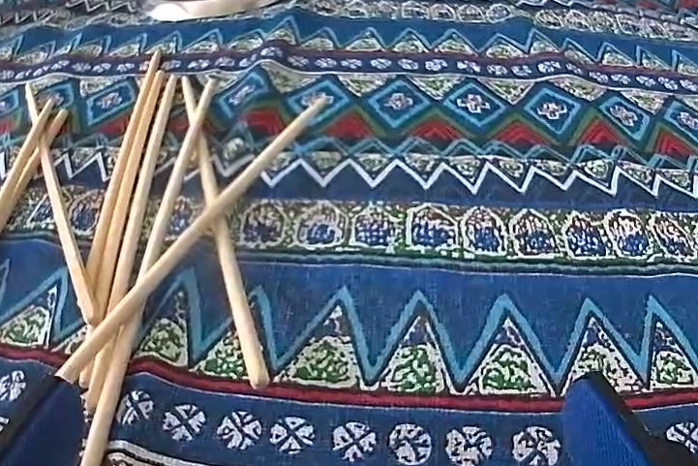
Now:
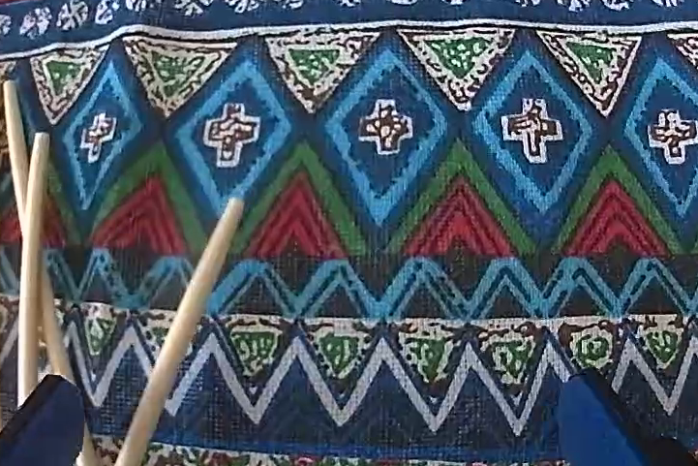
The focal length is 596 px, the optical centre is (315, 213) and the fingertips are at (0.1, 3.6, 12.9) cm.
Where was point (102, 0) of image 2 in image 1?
[244, 58]
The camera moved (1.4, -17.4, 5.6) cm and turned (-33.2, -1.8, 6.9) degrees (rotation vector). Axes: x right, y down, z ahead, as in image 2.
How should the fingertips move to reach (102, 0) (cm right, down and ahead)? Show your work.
Match in image 1: (244, 58)
Lens distortion: significant, but it mostly cancels in the depth
Without the rotation = (244, 58) rotated by (33.2, 1.8, -6.9) degrees = (184, -424)
Parallax in y = -424 - 0 = -424 px
Pixels from centre = -424 - 213 = -637 px
Depth = (focal length * move down - pixels from centre * move ahead) / parallax = (596 * (-17.4) - (-637) * 5.6) / (-424) = (-10370.4 - (-3567.2)) / (-424) = -6803.2 / (-424) = 16.0 cm
Right of the camera ≈ -6.4 cm
Down from the camera ≈ -6.3 cm
Offset = (right, down, depth) - fingertips = (-6.4, -6.3, 16.0) - (0.1, 3.6, 12.9) = (-6.5, -9.9, 3.1) cm
Would the fingertips close on that exact spot? no
